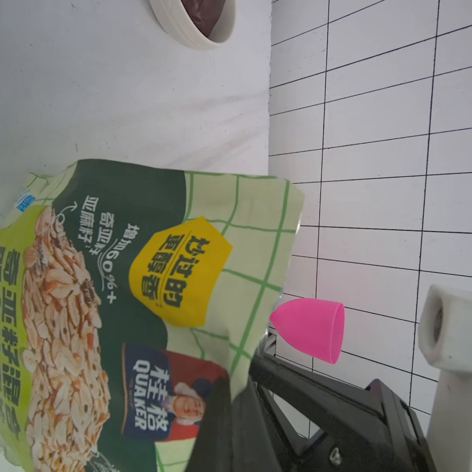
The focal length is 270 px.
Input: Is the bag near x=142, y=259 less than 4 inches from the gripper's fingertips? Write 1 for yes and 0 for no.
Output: 1
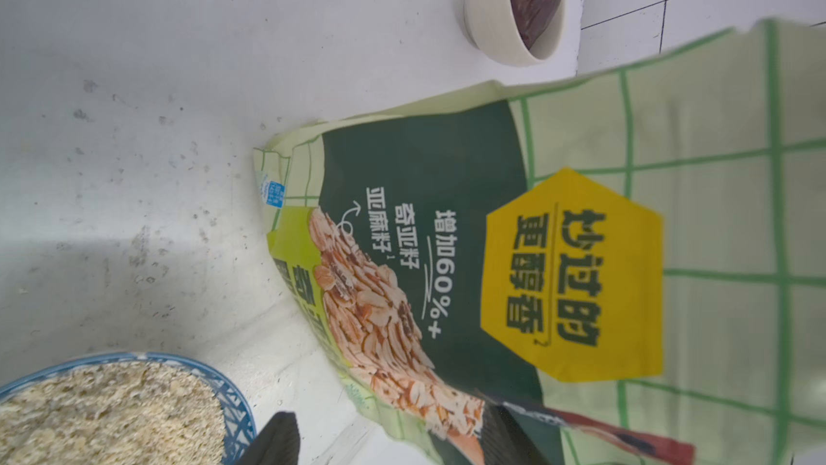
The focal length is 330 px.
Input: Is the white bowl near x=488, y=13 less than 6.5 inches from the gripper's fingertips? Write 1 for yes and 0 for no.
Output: 0
